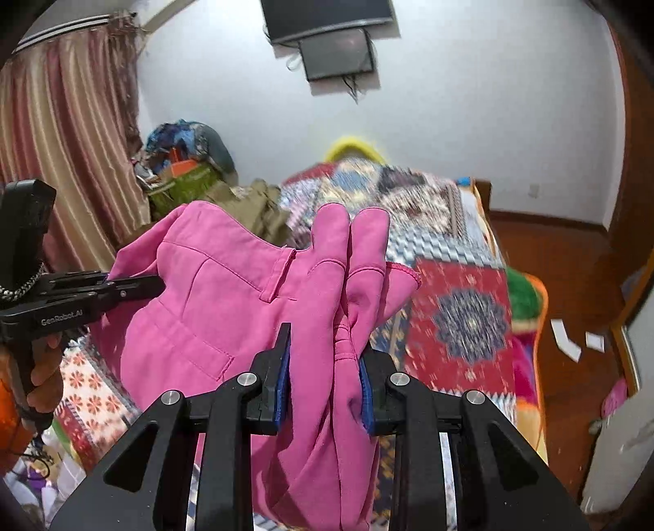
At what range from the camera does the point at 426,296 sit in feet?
1.120

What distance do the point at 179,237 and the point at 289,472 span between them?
0.579 ft

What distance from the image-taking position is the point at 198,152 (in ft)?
4.886

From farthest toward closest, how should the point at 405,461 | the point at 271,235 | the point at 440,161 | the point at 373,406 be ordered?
1. the point at 440,161
2. the point at 271,235
3. the point at 373,406
4. the point at 405,461

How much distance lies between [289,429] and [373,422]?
3.4 centimetres

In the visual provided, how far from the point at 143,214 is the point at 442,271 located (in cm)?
195.6

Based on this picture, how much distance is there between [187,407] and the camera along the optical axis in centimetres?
6.5

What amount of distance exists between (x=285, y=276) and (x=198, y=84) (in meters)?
2.026

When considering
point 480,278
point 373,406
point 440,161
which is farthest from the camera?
point 440,161

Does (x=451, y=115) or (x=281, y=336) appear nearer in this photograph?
(x=281, y=336)

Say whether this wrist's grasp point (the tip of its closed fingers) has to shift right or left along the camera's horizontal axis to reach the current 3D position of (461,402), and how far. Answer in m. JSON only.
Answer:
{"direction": "right", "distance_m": 0.044}

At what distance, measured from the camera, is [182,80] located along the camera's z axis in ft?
4.330

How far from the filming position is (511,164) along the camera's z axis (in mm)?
1165

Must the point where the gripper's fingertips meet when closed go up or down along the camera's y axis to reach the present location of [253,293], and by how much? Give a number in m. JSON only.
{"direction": "up", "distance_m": 0.023}

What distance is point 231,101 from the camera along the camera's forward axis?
1400 millimetres

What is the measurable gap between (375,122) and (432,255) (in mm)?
1277

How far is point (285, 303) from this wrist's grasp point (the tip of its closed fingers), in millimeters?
30

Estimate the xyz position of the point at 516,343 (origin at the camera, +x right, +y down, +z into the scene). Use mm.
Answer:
(299, 111, 287)

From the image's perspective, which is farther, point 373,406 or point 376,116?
point 376,116

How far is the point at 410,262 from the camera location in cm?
38.6

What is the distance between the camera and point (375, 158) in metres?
1.446

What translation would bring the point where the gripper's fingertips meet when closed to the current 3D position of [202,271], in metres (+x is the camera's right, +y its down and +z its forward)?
(-0.084, -0.036, 0.034)

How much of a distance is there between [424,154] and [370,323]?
1588mm

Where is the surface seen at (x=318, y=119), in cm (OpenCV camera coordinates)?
(-0.9, -95.4, 138.7)

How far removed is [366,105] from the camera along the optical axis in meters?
1.253

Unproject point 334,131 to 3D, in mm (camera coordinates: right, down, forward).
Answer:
(89, -877, 1419)

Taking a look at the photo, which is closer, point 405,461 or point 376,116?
point 405,461
